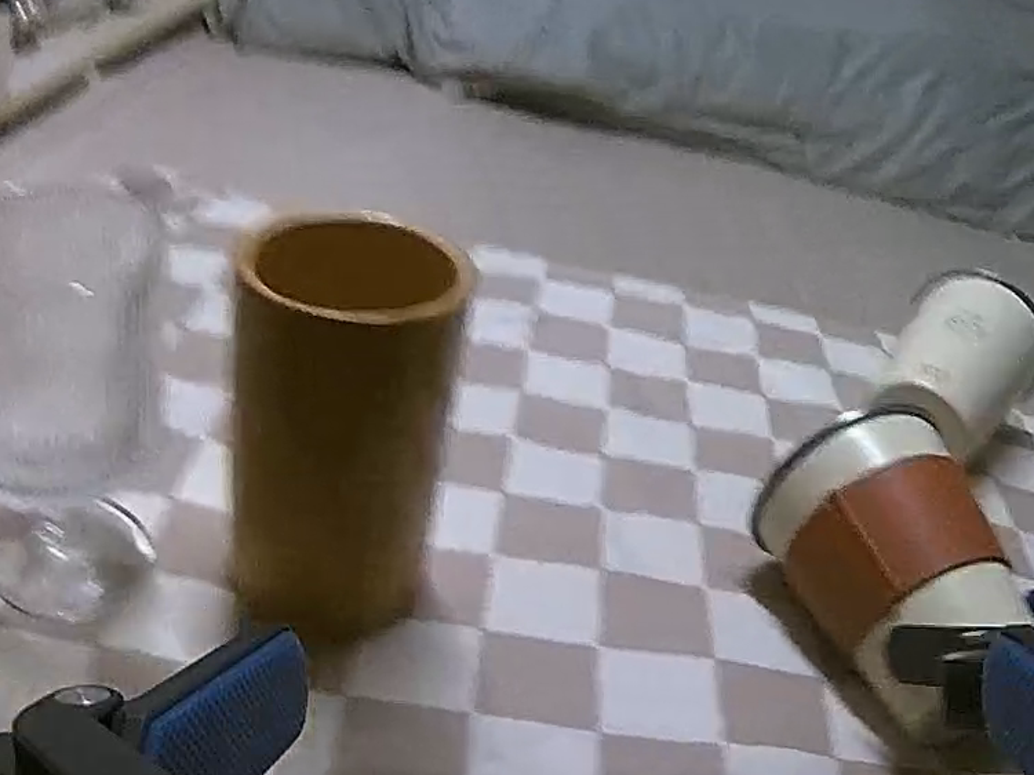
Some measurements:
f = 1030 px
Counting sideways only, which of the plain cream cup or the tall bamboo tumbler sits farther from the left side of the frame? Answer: the plain cream cup
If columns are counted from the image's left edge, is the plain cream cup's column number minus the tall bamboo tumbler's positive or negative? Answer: positive
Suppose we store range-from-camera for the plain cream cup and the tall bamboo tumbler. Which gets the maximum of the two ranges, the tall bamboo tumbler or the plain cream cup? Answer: the plain cream cup
